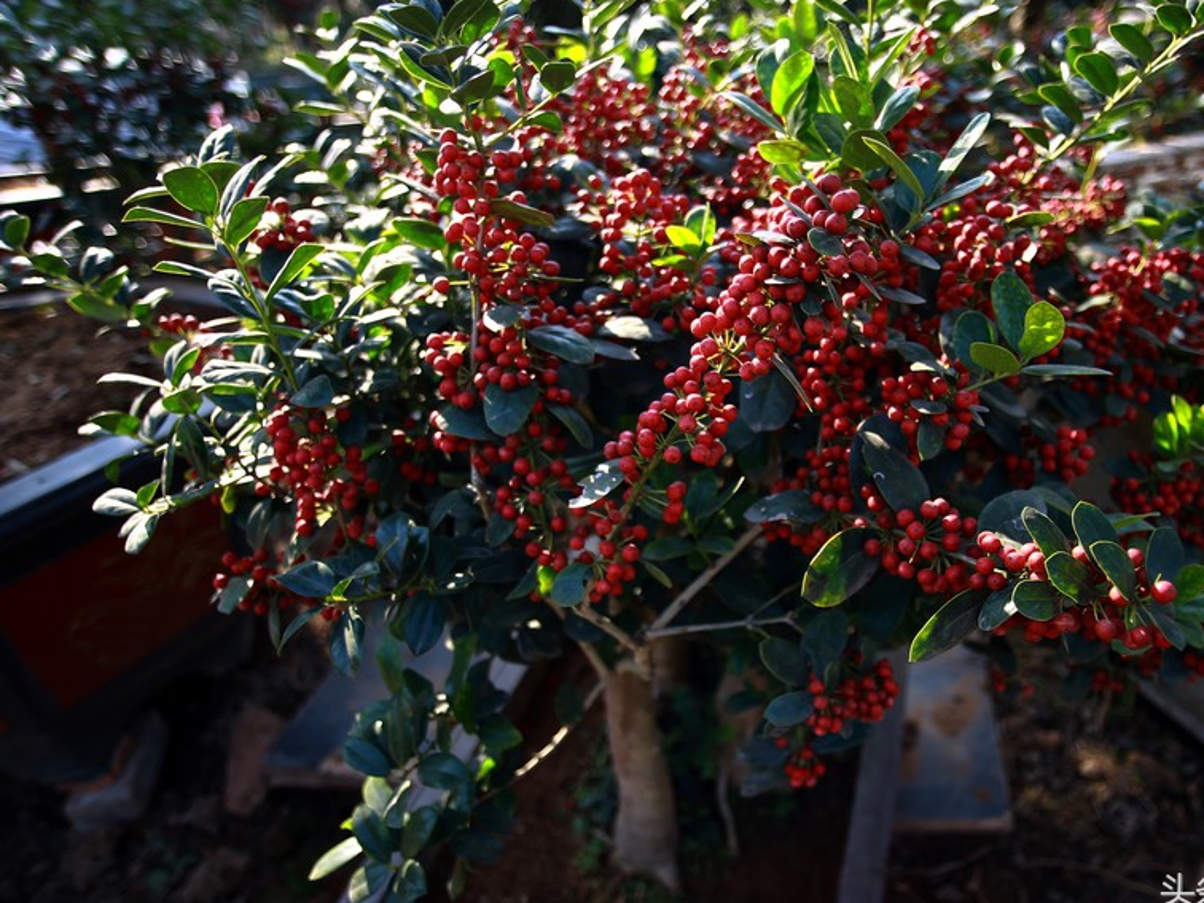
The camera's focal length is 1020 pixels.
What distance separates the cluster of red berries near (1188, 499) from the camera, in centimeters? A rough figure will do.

It's about 42cm away.

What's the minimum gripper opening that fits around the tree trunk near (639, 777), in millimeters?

It measures about 29mm.

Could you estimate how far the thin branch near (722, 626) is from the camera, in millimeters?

Roughly 414mm from the viewpoint.

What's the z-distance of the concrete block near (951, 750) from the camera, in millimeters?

I'd say 675mm.

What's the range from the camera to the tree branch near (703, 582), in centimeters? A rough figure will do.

Its depth is about 40cm.

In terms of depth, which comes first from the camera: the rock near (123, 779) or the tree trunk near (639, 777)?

Going with the tree trunk.

